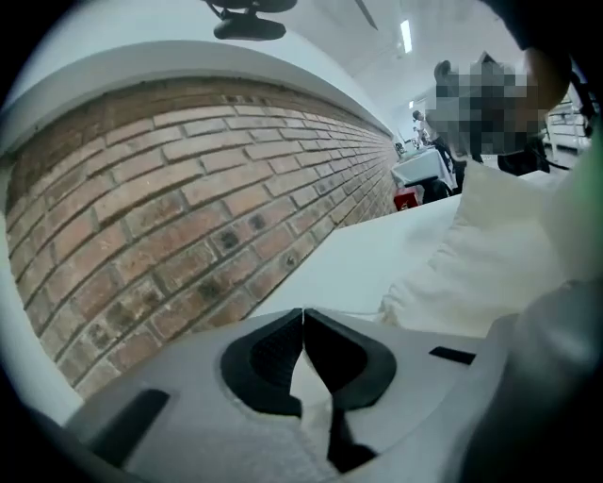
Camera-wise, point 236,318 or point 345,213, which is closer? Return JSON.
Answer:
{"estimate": "point 236,318"}
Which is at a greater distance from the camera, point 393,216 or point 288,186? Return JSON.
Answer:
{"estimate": "point 288,186"}
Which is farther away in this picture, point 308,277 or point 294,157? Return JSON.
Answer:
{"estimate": "point 294,157"}
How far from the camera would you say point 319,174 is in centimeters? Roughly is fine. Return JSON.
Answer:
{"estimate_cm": 52}
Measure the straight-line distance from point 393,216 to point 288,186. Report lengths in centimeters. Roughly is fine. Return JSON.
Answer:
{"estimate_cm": 30}
